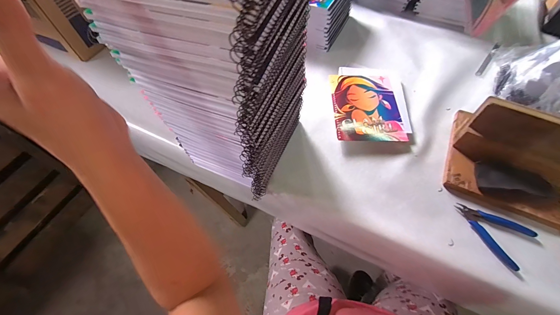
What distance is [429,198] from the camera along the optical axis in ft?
1.609

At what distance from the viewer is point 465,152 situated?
510 millimetres

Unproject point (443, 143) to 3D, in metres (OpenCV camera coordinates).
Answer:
(0.347, -0.030, 0.553)

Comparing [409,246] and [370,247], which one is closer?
[409,246]

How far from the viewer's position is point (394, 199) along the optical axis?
0.488m

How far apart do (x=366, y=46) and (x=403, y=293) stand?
2.043 feet

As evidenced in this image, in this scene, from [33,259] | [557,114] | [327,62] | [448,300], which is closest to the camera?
[557,114]

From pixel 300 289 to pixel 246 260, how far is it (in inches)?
31.17

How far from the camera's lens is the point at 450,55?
0.705 meters

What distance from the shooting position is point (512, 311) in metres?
0.436

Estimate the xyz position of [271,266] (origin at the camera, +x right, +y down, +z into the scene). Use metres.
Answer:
(-0.021, 0.259, 0.617)

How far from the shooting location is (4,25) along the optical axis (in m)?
0.115

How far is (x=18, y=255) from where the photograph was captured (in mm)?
1044

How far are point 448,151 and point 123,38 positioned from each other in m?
0.578

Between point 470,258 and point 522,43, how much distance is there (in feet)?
2.104

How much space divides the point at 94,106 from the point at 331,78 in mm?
544

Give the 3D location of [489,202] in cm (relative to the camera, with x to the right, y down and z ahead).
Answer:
(38.0, 8.2, 47.1)

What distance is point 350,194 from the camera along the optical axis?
0.495m

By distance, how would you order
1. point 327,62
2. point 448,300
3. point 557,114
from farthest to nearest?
point 327,62
point 448,300
point 557,114

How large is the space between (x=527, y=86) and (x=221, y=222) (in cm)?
114.3

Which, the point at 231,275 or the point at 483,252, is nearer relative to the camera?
the point at 483,252

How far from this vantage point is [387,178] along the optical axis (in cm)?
51.2
